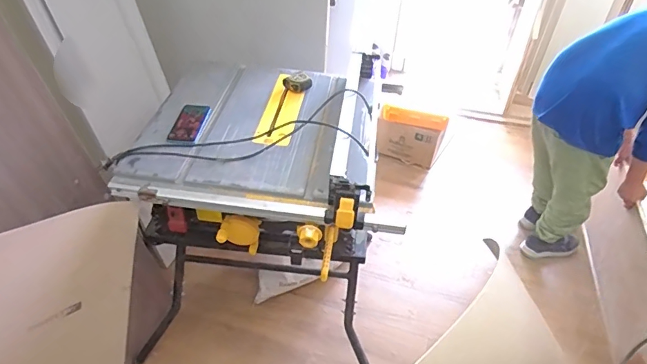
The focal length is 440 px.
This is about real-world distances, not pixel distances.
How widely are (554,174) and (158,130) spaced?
1349 mm

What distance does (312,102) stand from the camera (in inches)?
49.08

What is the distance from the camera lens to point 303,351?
62.04 inches

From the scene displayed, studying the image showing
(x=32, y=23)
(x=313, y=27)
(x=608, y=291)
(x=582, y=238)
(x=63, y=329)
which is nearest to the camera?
(x=63, y=329)

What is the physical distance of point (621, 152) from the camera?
169.0 cm

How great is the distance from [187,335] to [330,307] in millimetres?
543

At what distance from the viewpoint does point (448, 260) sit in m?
1.905

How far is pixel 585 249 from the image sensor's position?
6.414 feet

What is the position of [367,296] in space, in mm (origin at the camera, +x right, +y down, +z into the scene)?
(181, 474, 1818)

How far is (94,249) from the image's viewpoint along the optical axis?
0.934 metres

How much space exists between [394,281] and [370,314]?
175mm

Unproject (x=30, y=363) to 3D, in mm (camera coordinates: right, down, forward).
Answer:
(-571, 354, 858)

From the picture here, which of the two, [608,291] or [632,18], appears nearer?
[632,18]

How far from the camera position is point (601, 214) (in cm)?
180.2

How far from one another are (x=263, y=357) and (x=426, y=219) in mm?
995

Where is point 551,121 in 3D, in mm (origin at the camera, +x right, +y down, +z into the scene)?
(777, -206, 1502)

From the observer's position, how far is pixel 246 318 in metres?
1.630

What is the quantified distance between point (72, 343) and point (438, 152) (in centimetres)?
198.2

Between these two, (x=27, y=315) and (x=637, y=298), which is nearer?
(x=27, y=315)

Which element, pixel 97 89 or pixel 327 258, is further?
pixel 97 89

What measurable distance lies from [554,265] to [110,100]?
1.939m

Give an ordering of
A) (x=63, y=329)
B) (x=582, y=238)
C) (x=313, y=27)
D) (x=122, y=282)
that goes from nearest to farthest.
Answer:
(x=63, y=329), (x=122, y=282), (x=313, y=27), (x=582, y=238)

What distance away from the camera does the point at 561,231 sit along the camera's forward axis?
1.783 metres
